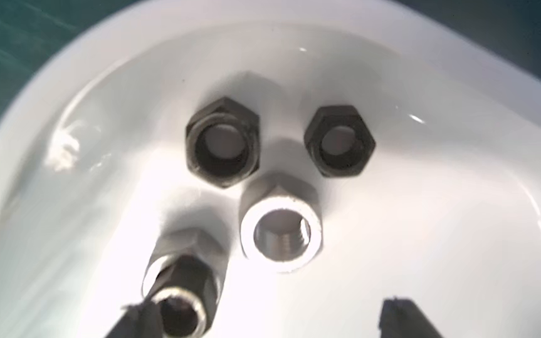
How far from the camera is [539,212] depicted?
0.14m

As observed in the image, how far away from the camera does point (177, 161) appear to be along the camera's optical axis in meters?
0.13

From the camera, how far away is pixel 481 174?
13.2 cm

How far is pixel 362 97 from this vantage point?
123 mm

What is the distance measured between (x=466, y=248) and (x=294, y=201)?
6.2 cm

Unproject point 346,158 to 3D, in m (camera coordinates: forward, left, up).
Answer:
(0.122, -0.022, 0.004)

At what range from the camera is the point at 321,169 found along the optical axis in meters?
0.12

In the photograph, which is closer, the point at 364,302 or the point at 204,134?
the point at 204,134

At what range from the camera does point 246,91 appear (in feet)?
0.39

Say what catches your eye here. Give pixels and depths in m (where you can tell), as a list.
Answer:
- white box (278, 0)
- dark nut (182, 303): 0.118 m

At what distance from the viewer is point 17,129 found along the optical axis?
6.5 centimetres

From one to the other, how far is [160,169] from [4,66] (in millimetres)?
54

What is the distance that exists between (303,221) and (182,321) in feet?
0.14

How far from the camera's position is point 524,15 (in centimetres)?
12.0

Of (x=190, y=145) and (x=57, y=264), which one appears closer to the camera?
(x=190, y=145)

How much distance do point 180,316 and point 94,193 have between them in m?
0.04

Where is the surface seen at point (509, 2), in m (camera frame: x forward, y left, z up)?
(0.118, -0.069, 0.045)

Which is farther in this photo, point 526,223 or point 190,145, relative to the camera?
point 526,223
